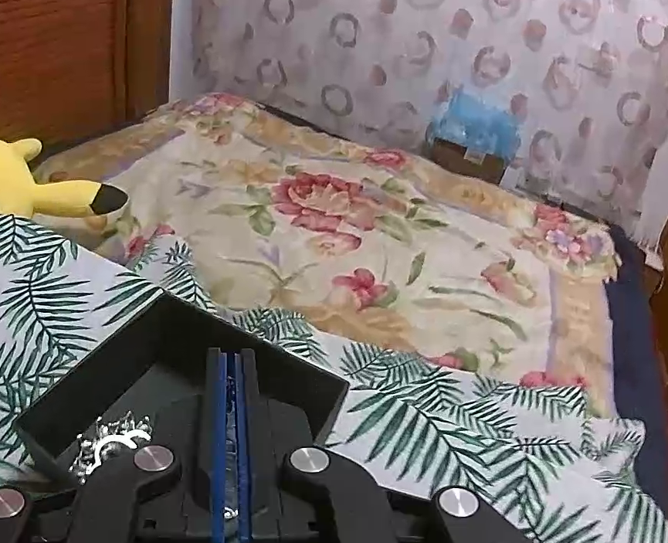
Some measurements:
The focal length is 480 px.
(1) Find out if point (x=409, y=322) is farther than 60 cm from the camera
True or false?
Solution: True
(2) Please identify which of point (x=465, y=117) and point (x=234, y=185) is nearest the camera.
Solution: Point (x=234, y=185)
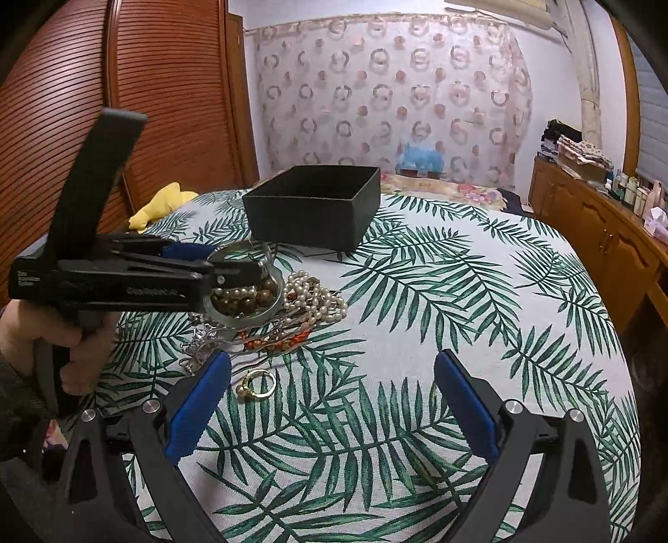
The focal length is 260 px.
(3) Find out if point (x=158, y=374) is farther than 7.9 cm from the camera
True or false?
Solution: True
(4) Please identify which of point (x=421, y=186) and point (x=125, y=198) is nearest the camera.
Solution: Point (x=125, y=198)
